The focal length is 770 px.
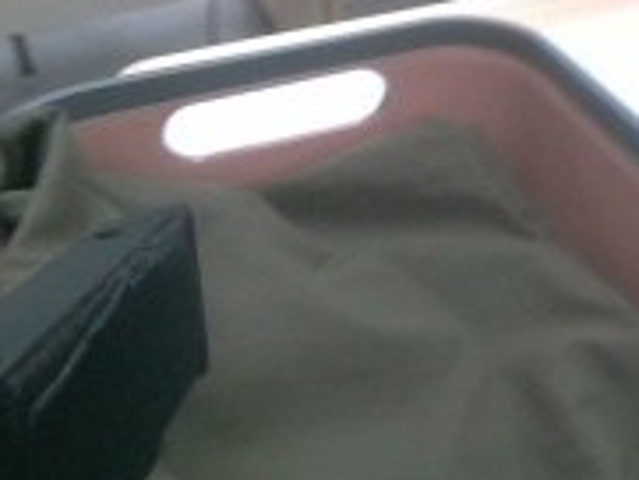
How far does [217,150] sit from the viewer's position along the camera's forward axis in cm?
29.3

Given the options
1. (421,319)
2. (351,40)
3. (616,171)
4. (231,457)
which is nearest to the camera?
(231,457)

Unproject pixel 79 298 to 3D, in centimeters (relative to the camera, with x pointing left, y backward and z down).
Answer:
(2.3, -8.1, 0.6)

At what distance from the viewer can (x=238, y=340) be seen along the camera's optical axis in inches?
9.30

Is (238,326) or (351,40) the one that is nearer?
(238,326)

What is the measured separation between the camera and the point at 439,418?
0.234 m

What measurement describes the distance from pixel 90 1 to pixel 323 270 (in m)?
1.276

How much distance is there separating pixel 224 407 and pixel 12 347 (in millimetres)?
157

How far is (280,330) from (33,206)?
77mm

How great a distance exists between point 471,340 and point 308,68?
114mm

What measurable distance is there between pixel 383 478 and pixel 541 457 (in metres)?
0.045

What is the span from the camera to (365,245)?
29.1 cm

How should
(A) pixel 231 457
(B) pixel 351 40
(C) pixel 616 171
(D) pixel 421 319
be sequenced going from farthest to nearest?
(B) pixel 351 40 > (D) pixel 421 319 > (C) pixel 616 171 > (A) pixel 231 457

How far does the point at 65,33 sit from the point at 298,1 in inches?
23.81

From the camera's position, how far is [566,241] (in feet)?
0.899

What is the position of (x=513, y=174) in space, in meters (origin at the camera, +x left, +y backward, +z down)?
(-0.078, -0.298, -0.026)

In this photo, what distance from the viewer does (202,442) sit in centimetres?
21.7

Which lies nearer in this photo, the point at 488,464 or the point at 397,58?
the point at 488,464

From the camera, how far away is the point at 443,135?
28.9 centimetres

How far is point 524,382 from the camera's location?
230 millimetres

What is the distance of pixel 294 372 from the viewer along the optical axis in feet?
0.768

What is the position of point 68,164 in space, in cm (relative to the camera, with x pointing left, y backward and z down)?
(6.7, -22.3, -2.1)
